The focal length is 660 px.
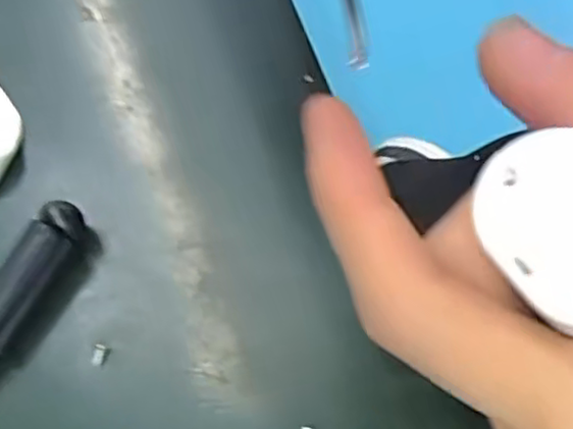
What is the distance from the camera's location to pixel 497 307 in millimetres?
111

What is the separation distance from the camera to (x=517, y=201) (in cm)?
10.5

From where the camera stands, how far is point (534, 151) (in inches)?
4.19

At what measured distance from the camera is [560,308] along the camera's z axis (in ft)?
0.317

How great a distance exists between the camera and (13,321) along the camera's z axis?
6.78 inches

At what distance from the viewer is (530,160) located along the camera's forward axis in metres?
0.106

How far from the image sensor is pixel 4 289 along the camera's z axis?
173 millimetres

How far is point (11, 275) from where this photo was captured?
0.174m
